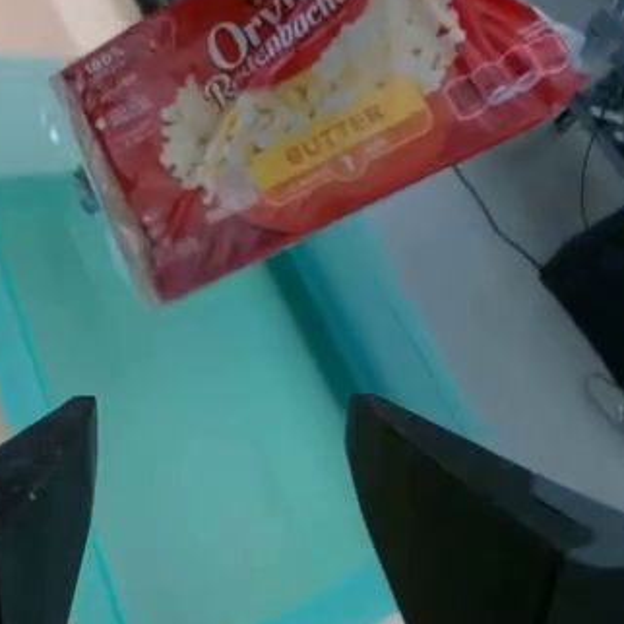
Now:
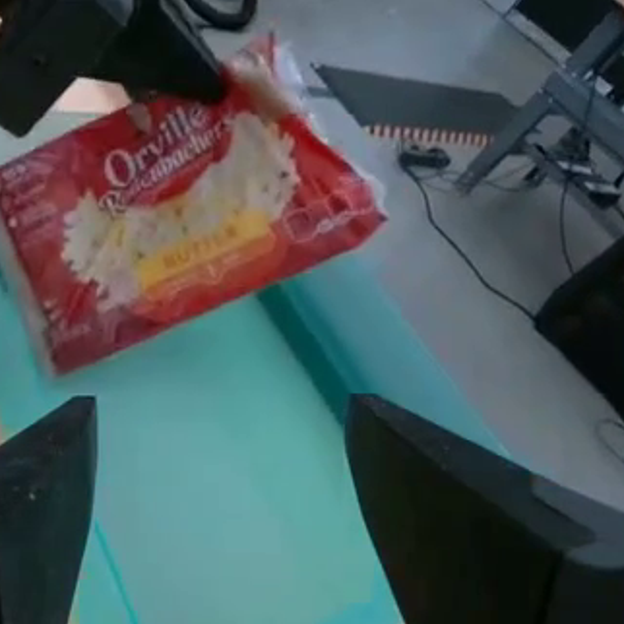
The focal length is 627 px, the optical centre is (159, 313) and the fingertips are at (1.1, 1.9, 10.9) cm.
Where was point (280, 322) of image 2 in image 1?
[287, 294]
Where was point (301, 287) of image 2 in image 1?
[313, 262]
